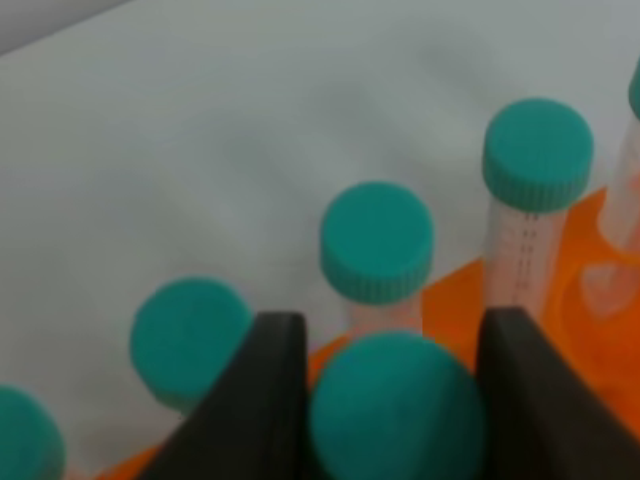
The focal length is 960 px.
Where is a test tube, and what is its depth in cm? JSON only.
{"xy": [394, 417], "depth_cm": 10.4}
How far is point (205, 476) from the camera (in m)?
0.084
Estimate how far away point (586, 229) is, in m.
0.241
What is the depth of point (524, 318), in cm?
11.8
